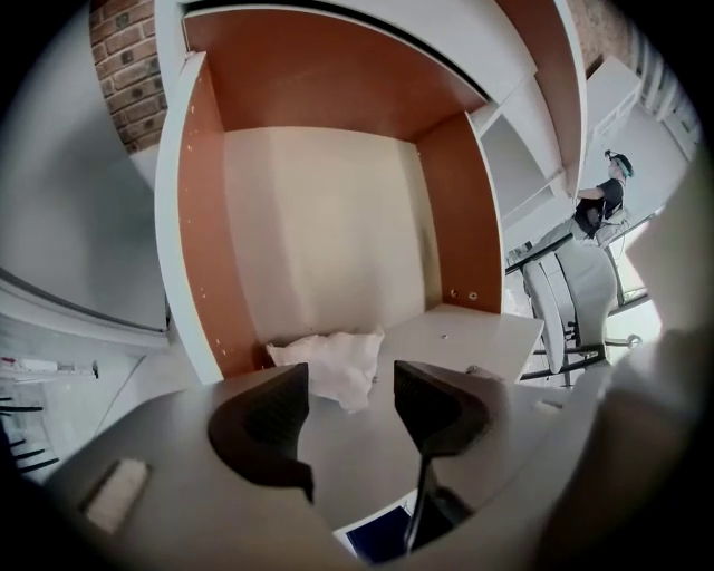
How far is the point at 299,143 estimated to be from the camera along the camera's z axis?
5.91 inches

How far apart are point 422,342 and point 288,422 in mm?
154

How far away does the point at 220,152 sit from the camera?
0.114m

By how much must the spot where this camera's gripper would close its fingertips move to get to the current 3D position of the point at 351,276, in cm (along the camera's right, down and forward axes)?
(-1.1, -6.2, 7.9)

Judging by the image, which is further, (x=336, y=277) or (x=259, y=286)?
(x=336, y=277)

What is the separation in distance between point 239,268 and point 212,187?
2.93 inches

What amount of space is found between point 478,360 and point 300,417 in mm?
153

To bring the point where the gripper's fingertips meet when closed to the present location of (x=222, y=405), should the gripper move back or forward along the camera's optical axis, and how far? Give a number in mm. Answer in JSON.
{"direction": "back", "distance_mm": 70}

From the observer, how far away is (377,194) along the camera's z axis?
19.6cm

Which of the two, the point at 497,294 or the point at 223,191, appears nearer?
the point at 223,191

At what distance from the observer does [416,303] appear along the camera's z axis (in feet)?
0.769

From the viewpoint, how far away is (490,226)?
16.9 cm

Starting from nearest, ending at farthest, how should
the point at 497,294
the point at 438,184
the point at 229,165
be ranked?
the point at 229,165
the point at 497,294
the point at 438,184

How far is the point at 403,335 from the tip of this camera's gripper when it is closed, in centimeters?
10.2

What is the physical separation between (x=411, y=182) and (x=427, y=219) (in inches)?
2.37

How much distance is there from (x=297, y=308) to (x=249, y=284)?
0.171ft

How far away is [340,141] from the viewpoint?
170mm

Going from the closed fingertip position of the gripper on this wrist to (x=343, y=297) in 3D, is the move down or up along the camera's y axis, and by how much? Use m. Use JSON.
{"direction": "up", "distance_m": 0.038}

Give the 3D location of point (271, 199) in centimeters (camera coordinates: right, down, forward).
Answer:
(-8.1, -8.3, 14.6)

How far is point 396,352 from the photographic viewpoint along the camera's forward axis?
6.62 inches

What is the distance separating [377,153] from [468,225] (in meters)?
0.155

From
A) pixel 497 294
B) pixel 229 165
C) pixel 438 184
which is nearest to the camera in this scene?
pixel 229 165

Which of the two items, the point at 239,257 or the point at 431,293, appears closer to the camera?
the point at 239,257

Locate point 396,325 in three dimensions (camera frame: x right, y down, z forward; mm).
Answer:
(57, 57, 222)

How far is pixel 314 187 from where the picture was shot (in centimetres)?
16.3

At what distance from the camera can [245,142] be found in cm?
12.6

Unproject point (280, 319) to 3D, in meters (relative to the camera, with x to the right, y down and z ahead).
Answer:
(-0.074, 0.036, 0.159)
